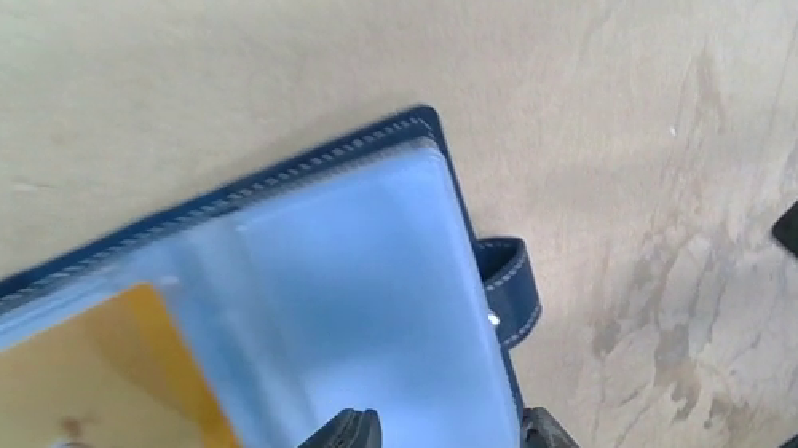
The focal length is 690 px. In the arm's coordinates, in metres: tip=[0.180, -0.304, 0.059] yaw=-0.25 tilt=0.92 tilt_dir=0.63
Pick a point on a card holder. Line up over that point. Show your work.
Card holder: at (32, 421)
Where the gripper would land: (365, 388)
Gap right in the image ≈ -0.071 m
Gap up in the image ≈ 0.004 m
Image right, in the arm's axes = (cos(yaw), sin(yaw)) = (cos(-0.25), sin(-0.25)) = (0.969, -0.247)
Image up, in the arm's axes = (-sin(yaw), cos(yaw)) = (0.247, 0.969)
Move = gap right × image right + gap up × image up = -0.071 × (0.969, -0.247) + 0.004 × (0.247, 0.969) = (-0.068, 0.021) m
Target = tip + move = (0.180, -0.304) + (-0.068, 0.021) = (0.112, -0.283) m
Distance to move = √((-0.068)² + 0.021²) = 0.071 m
Lined up already (within 0.02 m)? 0.071 ≥ 0.02, so no
